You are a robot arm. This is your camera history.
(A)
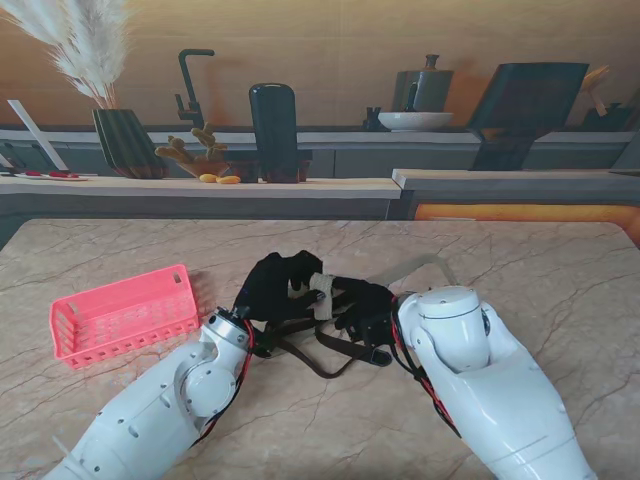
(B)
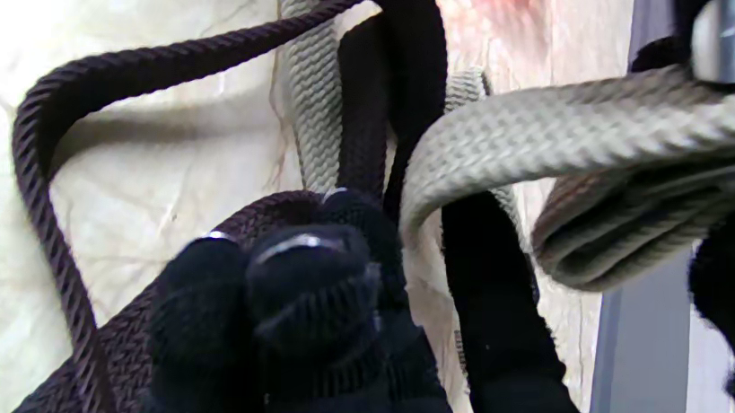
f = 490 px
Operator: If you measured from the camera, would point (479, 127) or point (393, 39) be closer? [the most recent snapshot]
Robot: point (479, 127)
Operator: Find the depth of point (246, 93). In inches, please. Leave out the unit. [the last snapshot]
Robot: 8.8
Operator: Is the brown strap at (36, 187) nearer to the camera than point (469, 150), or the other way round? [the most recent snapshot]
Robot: point (469, 150)
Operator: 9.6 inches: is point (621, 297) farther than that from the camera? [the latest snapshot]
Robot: yes
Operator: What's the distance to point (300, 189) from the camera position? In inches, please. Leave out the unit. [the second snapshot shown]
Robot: 9.3
